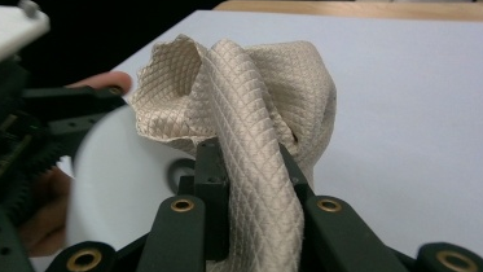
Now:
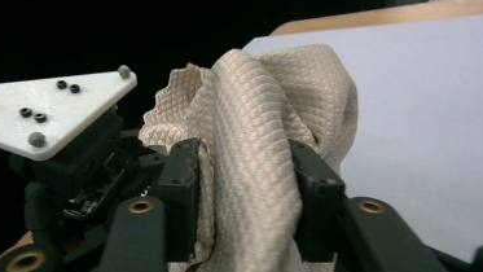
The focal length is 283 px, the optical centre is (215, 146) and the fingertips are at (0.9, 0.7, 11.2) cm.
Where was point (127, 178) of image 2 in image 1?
[34, 147]
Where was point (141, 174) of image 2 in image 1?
[53, 142]
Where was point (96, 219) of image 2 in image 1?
out of view
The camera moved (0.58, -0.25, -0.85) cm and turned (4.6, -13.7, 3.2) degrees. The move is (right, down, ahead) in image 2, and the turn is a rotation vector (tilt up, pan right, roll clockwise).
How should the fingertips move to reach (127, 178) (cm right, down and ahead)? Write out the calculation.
Same point in image 1: (34, 147)
Lens distortion: small
Without the rotation = (34, 147) rotated by (-4.6, 13.7, -3.2) degrees = (118, 176)
Parallax in x = 118 − 127 = -9 px, too small to triangulate
Depth by eye ≈ 16.2 cm
Right of the camera = (x − centre x) × depth ÷ focal length = (127 − 215) × 16.2 ÷ 283 = -5.0 cm
Down from the camera = (y − centre y) × depth ÷ focal length = (178 − 146) × 16.2 ÷ 283 = 1.8 cm
Offset = (right, down, depth) − fingertips = (-5.0, 1.8, 16.2) − (0.9, 0.7, 11.2) = (-5.9, 1.1, 5.0) cm
Between the fingers? no
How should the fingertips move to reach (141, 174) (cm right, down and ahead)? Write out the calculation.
Same point in image 1: (53, 142)
Lens distortion: small
Without the rotation = (53, 142) rotated by (-4.6, 13.7, -3.2) degrees = (134, 171)
Parallax in x = 134 − 141 = -7 px, too small to triangulate
Depth by eye ≈ 16.7 cm
Right of the camera = (x − centre x) × depth ÷ focal length = (141 − 215) × 16.7 ÷ 283 = -4.4 cm
Down from the camera = (y − centre y) × depth ÷ focal length = (174 − 146) × 16.7 ÷ 283 = 1.7 cm
Offset = (right, down, depth) − fingertips = (-4.4, 1.7, 16.7) − (0.9, 0.7, 11.2) = (-5.3, 1.0, 5.5) cm
Between the fingers? no
